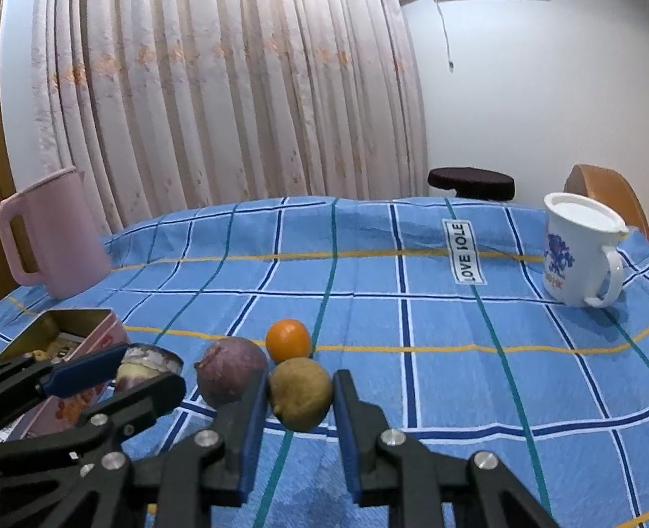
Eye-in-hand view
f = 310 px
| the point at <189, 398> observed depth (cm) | 19.7 |
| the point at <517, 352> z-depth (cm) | 20.3 |
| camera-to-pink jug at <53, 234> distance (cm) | 36.5 |
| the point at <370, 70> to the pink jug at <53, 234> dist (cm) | 203.1 |
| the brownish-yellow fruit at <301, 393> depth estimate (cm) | 10.2 |
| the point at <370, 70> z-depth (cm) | 177.7 |
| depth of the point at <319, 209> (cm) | 40.8 |
